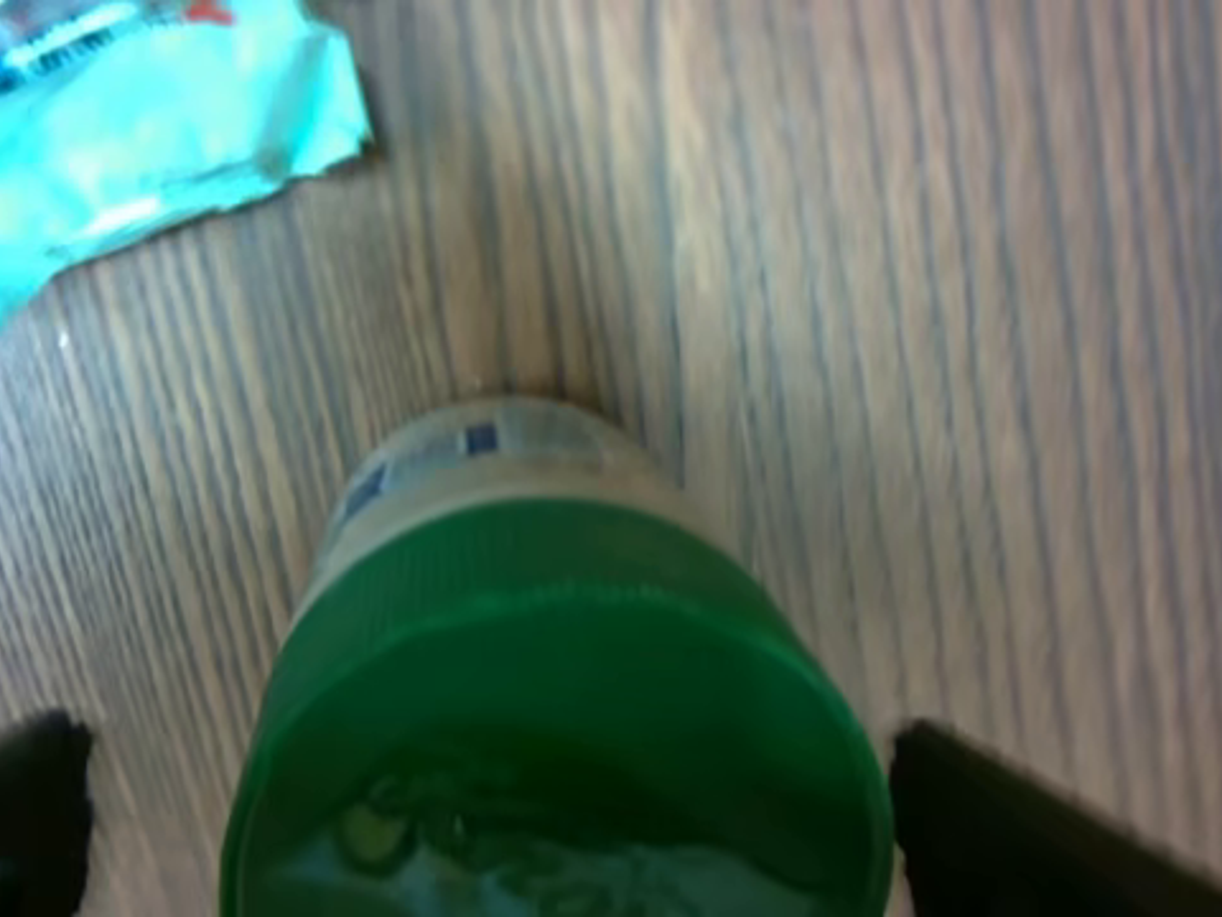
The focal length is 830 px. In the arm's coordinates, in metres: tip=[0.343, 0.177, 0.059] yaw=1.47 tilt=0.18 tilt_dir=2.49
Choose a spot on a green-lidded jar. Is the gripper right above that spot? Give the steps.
Green-lidded jar: at (558, 742)
Spot straight below the gripper: (508, 758)
Error right in the picture ≈ 0.003 m
Error up in the picture ≈ 0.014 m
Picture right, in the arm's axes = (cos(yaw), sin(yaw)) = (cos(1.47), sin(1.47)) = (0.101, 0.995)
Picture up, in the arm's axes = (-sin(yaw), cos(yaw)) = (-0.995, 0.101)
Move = error right × picture right + error up × picture up = 0.003 × (0.101, 0.995) + 0.014 × (-0.995, 0.101) = (-0.014, 0.004) m
New position = tip + move = (0.343, 0.177) + (-0.014, 0.004) = (0.329, 0.181) m
Distance to move = √((-0.014)² + 0.004²) = 0.015 m
Lined up (within 0.02 m)? 0.015 < 0.02, so yes
